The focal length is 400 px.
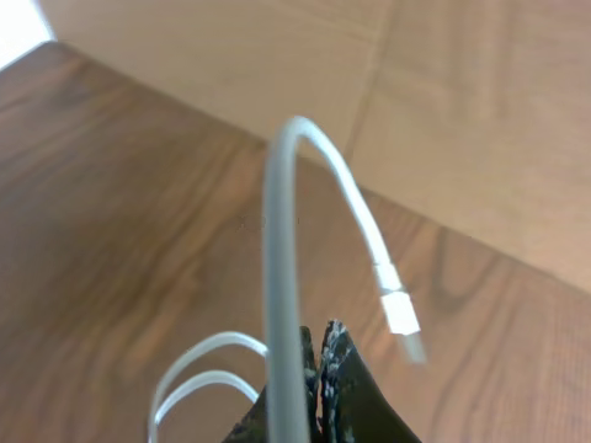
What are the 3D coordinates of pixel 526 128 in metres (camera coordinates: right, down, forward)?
(0.173, -0.070, 0.290)

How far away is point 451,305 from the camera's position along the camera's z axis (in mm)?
373

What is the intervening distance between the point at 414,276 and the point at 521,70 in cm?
20.3

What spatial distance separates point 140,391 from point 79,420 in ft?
0.148

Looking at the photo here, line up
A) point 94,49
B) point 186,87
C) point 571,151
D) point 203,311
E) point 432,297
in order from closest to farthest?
1. point 571,151
2. point 203,311
3. point 432,297
4. point 186,87
5. point 94,49

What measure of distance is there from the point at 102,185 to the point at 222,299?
17.6 centimetres

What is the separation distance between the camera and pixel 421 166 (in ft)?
1.217

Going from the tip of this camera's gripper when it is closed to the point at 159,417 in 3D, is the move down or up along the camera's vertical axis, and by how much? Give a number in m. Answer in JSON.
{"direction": "down", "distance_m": 0.114}

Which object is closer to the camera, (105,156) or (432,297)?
(432,297)

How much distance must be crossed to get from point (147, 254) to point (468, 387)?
0.309m

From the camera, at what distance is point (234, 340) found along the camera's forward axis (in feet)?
1.117

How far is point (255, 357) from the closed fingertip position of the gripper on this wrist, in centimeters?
25.5

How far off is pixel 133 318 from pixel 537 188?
1.173ft

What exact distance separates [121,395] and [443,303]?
0.943 feet

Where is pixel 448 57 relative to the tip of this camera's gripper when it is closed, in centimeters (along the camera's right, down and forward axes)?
(10.6, -15.2, 18.5)

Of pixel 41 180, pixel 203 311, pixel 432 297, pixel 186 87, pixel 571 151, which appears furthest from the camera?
pixel 186 87

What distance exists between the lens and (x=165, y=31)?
40.6 centimetres

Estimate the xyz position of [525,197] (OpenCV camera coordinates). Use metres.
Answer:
(0.200, -0.021, 0.339)

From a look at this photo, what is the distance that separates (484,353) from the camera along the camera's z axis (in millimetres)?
351

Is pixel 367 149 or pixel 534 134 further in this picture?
pixel 367 149

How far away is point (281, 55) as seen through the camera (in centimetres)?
35.6

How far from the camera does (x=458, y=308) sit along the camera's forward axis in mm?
372

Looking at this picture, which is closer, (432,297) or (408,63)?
(408,63)

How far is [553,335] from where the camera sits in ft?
1.197

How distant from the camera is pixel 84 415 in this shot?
30.2 cm

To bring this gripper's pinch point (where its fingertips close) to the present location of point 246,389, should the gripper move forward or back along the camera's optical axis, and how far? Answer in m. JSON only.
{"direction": "forward", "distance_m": 0.226}

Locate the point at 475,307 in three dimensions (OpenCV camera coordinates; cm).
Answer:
(17.3, 8.2, 37.4)
